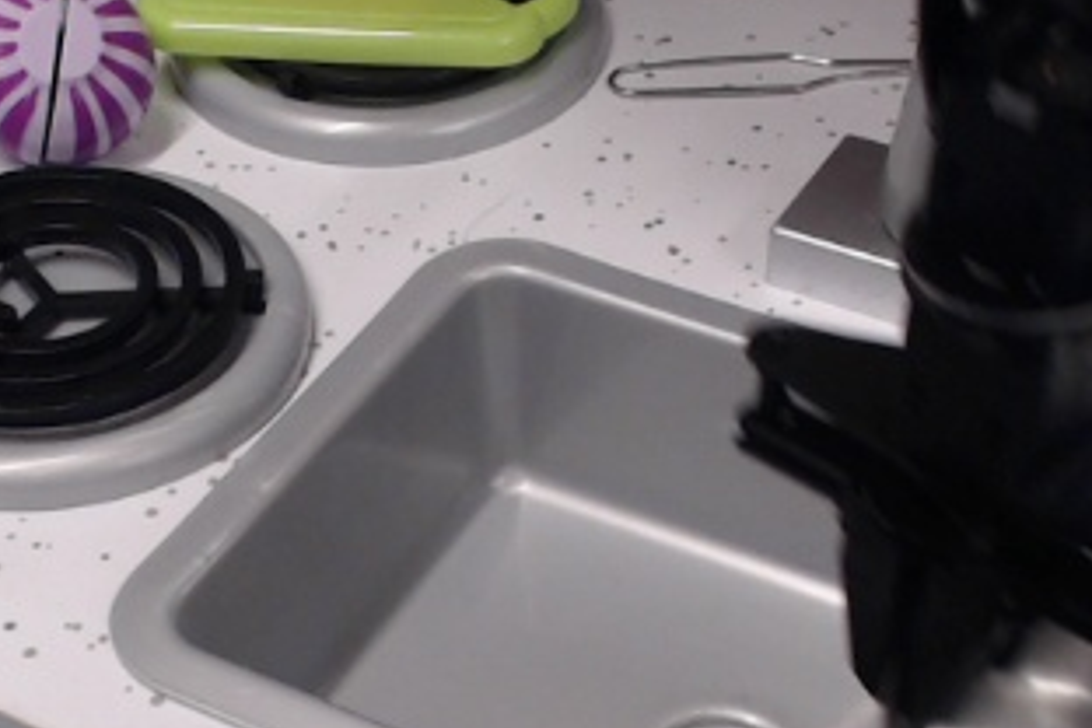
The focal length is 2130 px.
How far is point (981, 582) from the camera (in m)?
0.390
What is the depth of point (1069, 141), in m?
0.326
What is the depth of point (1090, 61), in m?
0.334
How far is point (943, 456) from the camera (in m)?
0.384
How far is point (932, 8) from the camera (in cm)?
33.6
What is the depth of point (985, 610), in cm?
39.4
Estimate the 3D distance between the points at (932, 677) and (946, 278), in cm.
9.5
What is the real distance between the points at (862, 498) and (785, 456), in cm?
2.8
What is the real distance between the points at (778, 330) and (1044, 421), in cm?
6.3
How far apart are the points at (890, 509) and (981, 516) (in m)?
0.017
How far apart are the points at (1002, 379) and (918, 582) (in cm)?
6.7
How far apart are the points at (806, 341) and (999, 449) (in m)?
0.052
